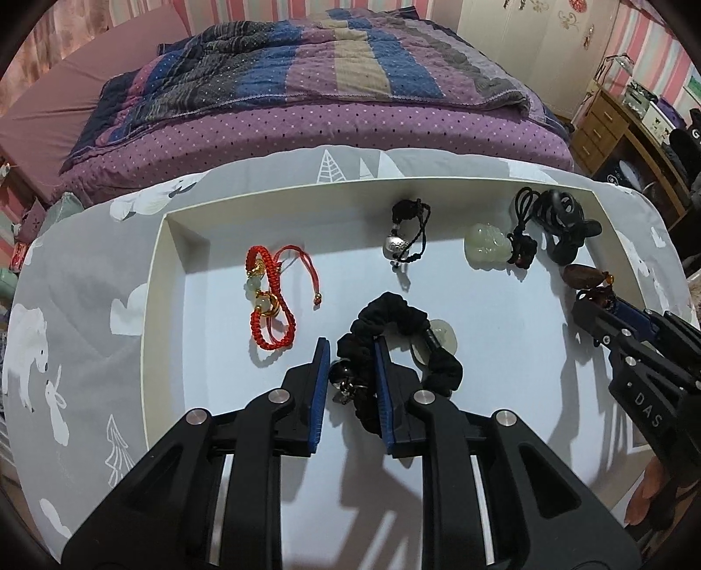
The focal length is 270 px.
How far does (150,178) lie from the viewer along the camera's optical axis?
0.68 meters

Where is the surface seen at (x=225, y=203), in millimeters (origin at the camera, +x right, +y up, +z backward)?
(-66, 41, -129)

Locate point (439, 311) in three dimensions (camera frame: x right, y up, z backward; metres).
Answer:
(0.049, -0.018, -0.142)

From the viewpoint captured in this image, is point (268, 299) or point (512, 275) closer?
point (268, 299)

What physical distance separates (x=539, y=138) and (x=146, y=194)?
1084 mm

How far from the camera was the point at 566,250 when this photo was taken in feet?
0.49

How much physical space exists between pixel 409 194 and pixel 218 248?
4.61 inches

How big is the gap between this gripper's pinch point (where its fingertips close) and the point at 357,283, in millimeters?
37

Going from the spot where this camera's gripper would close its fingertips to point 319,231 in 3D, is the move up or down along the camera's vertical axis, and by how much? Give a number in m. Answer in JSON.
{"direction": "up", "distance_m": 0.062}

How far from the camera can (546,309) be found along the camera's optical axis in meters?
0.14

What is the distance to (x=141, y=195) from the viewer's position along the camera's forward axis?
0.556ft

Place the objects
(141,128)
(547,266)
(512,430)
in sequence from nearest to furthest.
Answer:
1. (512,430)
2. (547,266)
3. (141,128)

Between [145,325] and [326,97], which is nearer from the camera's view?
[145,325]

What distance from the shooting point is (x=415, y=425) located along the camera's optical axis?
0.222 feet

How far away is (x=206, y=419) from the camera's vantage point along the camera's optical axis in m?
0.06

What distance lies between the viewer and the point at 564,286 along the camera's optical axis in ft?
0.50

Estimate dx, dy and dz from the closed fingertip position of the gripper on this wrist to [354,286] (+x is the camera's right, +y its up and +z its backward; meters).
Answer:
(0.003, 0.031, -0.016)

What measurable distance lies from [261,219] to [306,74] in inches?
32.84

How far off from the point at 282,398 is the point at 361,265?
0.09 meters

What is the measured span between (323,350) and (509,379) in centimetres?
10.6

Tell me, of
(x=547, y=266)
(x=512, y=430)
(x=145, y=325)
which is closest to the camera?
(x=512, y=430)

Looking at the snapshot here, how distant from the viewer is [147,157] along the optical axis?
630mm

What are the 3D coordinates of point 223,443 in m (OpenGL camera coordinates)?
(-0.036, -0.046, -0.060)

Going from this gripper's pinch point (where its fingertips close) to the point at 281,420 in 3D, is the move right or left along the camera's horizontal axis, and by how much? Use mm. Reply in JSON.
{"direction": "left", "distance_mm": 20}

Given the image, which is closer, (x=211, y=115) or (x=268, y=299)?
(x=268, y=299)

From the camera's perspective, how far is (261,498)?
0.130ft

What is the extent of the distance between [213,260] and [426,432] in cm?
14.4
